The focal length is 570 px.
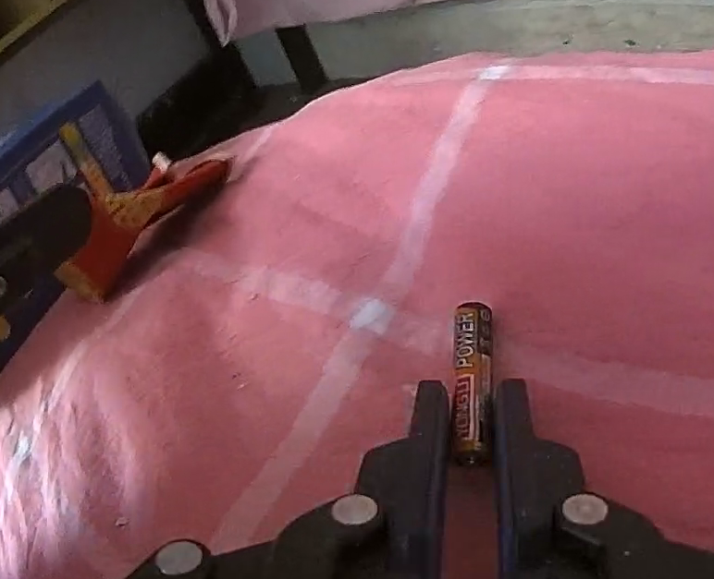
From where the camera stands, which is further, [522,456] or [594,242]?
[594,242]

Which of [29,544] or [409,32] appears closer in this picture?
[29,544]

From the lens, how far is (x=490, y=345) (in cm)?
13.1

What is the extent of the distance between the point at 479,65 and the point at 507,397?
5.58 inches

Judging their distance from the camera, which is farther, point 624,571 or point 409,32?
point 409,32

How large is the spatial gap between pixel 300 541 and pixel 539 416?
0.067 m

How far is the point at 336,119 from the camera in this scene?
224 millimetres

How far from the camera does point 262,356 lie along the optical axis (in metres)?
0.163

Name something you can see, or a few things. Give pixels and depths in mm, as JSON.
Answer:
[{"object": "blue carton", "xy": [15, 188], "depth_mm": 236}, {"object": "pink checked tablecloth", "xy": [662, 244], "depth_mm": 126}]

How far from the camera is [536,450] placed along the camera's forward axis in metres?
0.089

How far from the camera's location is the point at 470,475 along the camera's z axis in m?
0.112

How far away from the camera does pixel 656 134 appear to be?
141mm

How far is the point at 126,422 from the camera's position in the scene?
164 mm

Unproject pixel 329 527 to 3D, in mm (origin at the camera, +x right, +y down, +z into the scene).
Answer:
(-5, 33, 74)

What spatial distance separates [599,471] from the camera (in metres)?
0.105

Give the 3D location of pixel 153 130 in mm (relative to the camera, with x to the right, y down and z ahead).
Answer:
(-563, -415, 1432)

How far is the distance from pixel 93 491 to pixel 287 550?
0.371ft

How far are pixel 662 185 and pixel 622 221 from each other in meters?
0.016
